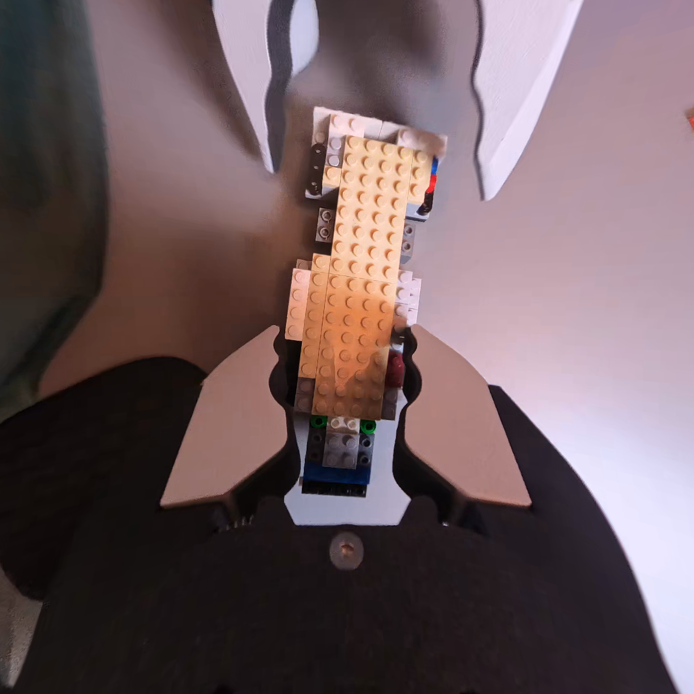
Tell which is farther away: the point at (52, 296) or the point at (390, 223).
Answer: The point at (52, 296)
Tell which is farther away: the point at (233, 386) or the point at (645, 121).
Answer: The point at (645, 121)
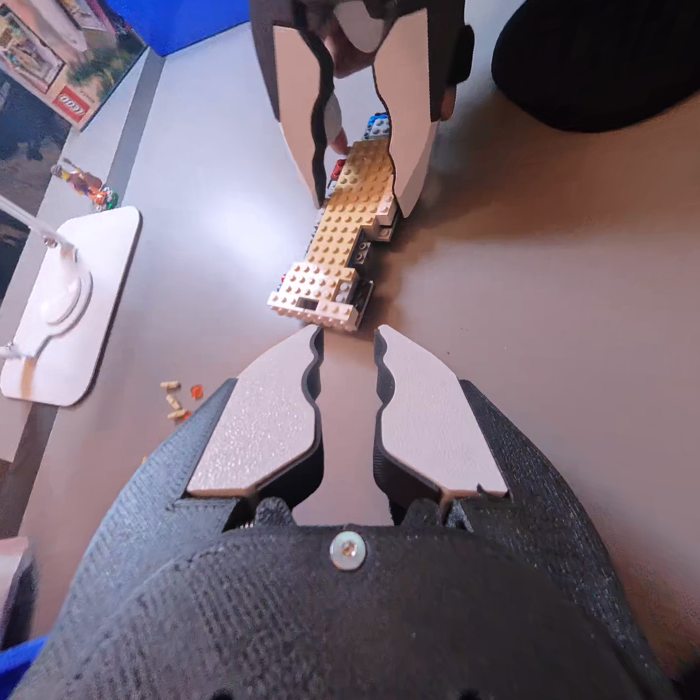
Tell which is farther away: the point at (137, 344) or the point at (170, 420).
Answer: The point at (137, 344)
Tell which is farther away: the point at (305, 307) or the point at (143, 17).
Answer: The point at (143, 17)
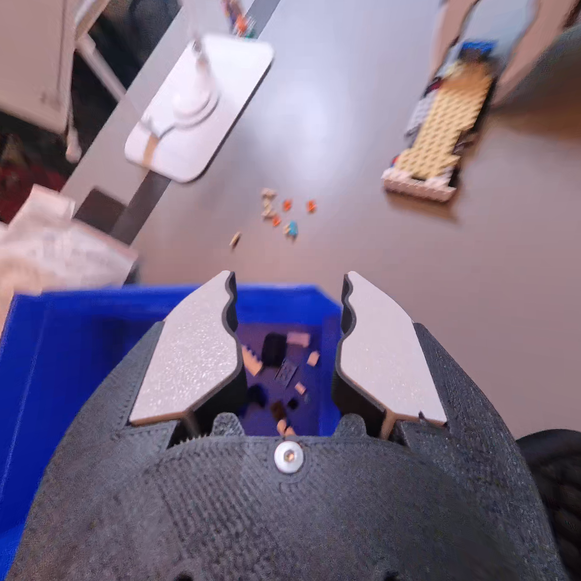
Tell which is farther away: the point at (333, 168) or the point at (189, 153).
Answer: The point at (189, 153)
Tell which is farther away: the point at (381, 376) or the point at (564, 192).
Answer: The point at (564, 192)
